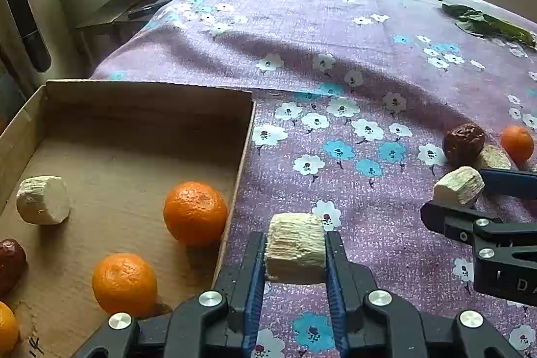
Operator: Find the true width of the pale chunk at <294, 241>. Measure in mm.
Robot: 21 millimetres
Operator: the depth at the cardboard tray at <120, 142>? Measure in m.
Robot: 0.21 metres
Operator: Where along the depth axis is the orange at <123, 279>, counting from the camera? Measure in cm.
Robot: 12 centimetres
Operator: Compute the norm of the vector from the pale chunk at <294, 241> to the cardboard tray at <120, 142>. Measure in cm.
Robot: 18 centimetres
